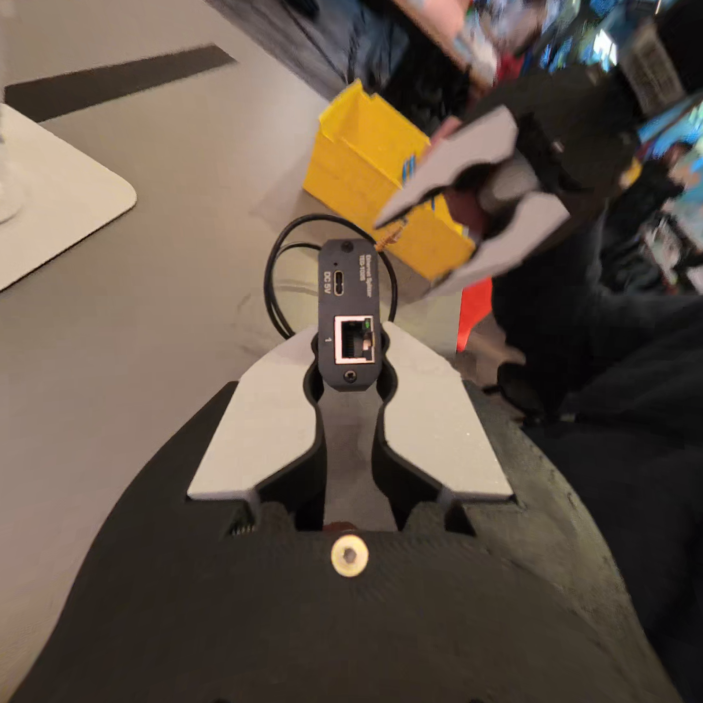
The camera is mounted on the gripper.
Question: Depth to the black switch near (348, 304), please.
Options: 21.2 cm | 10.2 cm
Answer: 10.2 cm

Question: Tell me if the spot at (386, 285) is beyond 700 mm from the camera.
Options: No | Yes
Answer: No

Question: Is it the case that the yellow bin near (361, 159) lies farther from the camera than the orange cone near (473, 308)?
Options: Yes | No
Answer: No

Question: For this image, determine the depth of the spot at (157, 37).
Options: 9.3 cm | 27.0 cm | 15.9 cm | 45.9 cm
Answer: 45.9 cm

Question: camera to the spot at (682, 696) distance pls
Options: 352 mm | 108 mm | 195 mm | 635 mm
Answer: 195 mm

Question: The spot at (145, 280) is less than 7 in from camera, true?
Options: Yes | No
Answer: No

